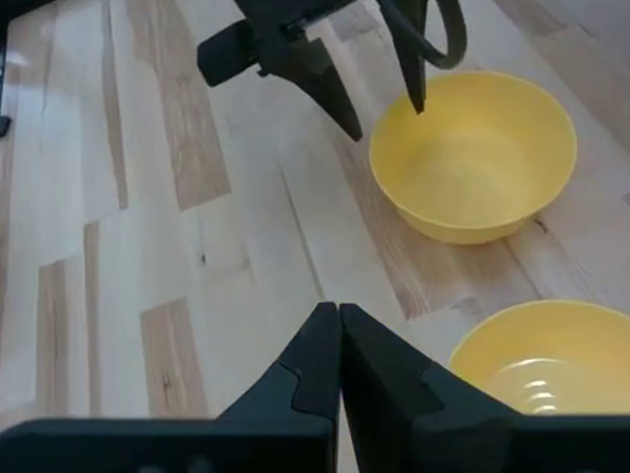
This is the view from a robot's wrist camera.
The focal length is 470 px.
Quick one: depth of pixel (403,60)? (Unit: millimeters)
275 millimeters

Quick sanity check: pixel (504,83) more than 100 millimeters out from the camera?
yes

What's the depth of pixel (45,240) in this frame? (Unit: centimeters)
39.2 centimeters

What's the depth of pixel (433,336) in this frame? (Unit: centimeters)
28.6 centimeters

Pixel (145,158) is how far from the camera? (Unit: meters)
0.411 meters

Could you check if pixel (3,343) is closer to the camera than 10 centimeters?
no

